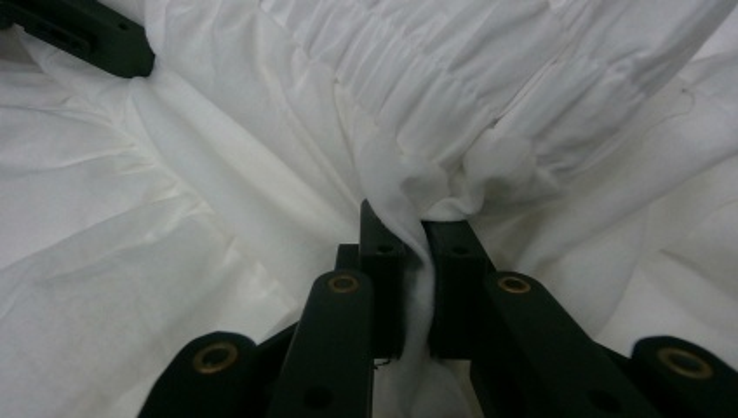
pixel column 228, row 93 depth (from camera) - 123 millimetres
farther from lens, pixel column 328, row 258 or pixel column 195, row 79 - Pixel column 195, row 79
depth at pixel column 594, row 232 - 100 millimetres
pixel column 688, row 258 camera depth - 111 millimetres
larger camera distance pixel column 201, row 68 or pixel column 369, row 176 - Pixel column 201, row 68
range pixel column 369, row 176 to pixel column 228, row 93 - 62 millimetres
